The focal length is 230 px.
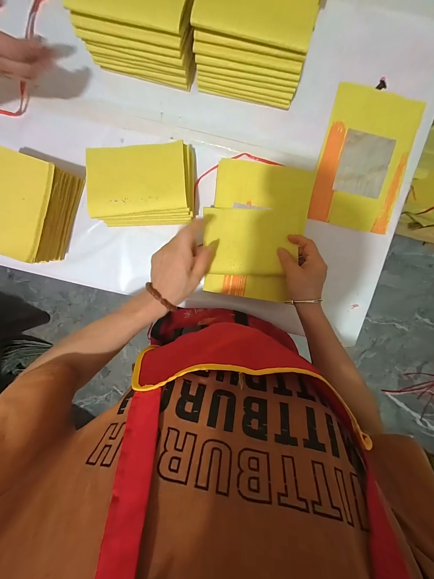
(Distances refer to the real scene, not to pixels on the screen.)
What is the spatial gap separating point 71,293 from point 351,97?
1539mm

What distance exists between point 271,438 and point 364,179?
1.515 feet

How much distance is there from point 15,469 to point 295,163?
0.543 metres

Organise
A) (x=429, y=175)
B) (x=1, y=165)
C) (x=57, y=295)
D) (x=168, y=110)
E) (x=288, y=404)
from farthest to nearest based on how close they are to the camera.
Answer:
1. (x=57, y=295)
2. (x=429, y=175)
3. (x=168, y=110)
4. (x=1, y=165)
5. (x=288, y=404)

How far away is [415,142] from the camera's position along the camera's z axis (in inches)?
16.37

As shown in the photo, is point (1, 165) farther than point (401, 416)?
No

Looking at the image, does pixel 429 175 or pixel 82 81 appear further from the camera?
pixel 429 175

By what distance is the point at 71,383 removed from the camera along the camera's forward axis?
0.258 metres

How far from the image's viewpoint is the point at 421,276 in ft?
4.450

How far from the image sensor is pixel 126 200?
1.207ft

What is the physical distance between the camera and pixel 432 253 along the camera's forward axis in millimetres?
1379

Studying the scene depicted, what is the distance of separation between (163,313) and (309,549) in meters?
0.256

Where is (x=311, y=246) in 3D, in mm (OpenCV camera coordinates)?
(147, -67, 361)

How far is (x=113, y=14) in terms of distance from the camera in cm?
33.8

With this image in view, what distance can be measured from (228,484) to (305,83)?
56.2 centimetres

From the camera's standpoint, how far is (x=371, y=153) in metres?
0.419

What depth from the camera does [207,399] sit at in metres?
0.198

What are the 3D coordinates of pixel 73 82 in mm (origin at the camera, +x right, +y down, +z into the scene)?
(-259, -373, 419)

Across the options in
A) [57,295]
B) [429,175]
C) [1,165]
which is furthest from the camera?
[57,295]

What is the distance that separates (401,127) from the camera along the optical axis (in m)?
0.411

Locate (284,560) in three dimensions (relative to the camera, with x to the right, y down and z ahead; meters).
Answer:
(0.037, 0.148, 0.127)

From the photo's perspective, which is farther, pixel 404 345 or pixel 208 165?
pixel 404 345

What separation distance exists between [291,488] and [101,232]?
1.584ft
